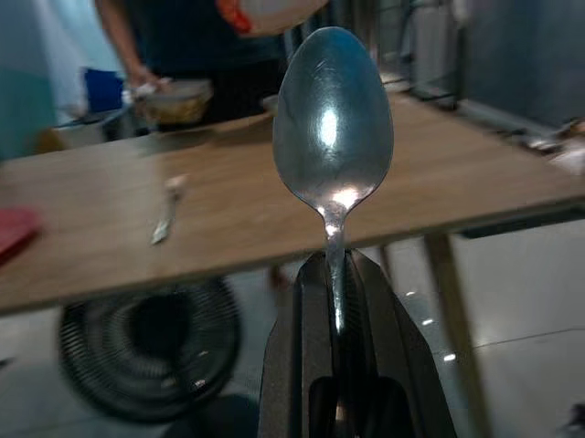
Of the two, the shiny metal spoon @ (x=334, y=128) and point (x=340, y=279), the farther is the shiny metal spoon @ (x=334, y=128).
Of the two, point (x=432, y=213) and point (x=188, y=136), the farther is point (x=188, y=136).
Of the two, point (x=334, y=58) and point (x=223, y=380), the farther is point (x=223, y=380).
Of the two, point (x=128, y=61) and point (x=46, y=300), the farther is point (x=128, y=61).
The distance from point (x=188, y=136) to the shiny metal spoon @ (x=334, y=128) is 29.7 inches.
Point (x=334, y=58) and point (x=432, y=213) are 10.8 inches apart.
